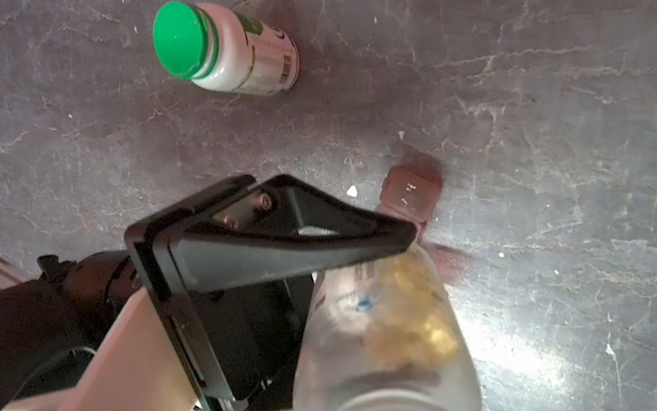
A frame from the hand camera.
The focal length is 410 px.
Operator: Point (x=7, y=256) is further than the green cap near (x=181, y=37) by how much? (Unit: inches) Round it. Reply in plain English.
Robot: by 13 in
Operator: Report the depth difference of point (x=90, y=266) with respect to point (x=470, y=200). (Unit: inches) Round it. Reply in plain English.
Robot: Estimated -3 in.
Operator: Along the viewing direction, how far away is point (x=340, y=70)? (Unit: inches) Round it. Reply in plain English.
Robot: The depth is 13 in.
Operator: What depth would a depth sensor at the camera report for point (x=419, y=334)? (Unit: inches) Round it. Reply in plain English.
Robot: About 4 in.
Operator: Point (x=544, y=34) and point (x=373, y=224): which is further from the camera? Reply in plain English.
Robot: Point (x=544, y=34) is farther.
